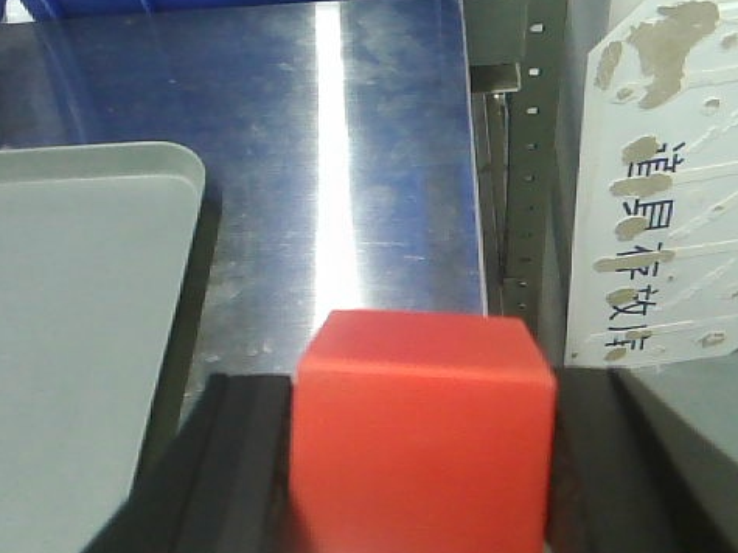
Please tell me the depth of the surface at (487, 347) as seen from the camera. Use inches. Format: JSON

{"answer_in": 4}

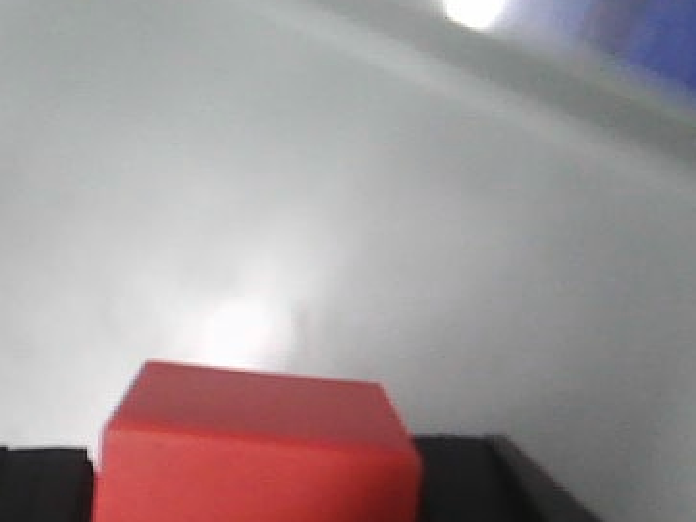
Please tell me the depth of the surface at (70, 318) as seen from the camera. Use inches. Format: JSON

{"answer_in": 9}

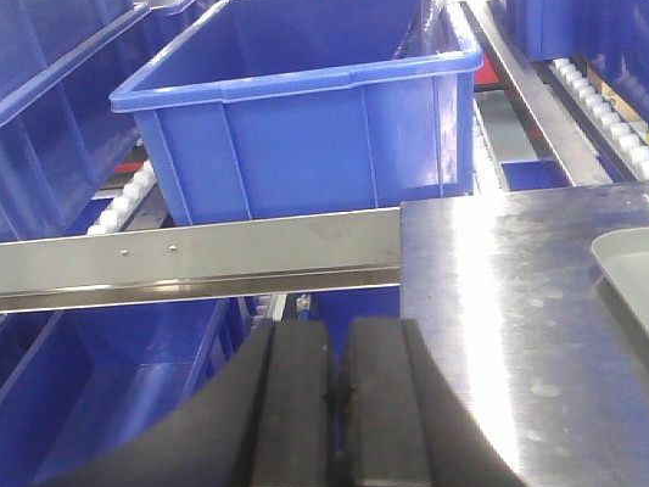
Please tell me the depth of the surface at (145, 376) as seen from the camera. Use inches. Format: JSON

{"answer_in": 46}

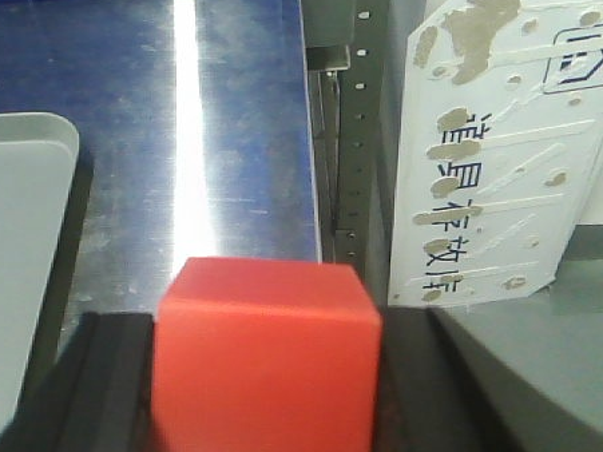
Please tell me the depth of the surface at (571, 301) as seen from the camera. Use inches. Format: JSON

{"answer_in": 49}

